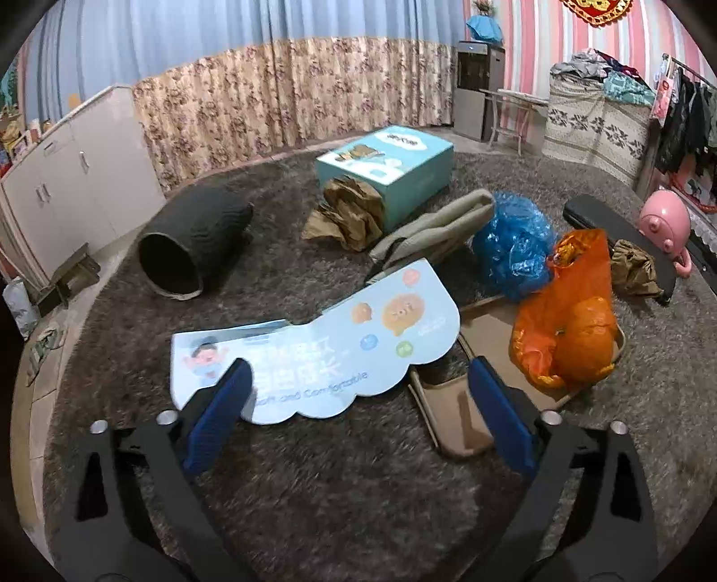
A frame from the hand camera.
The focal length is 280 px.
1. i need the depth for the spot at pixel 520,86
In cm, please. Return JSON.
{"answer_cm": 173.4}
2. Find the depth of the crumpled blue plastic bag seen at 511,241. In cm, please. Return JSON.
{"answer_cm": 14.3}
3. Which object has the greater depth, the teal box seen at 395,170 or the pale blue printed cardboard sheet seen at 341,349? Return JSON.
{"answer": "teal box"}
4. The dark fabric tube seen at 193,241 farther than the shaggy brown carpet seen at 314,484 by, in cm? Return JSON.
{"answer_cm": 5.3}
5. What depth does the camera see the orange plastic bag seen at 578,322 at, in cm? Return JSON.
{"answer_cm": 10.1}
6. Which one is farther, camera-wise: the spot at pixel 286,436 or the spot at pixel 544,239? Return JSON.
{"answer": "spot at pixel 544,239"}
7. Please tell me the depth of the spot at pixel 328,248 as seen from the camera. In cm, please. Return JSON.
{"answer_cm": 19.5}
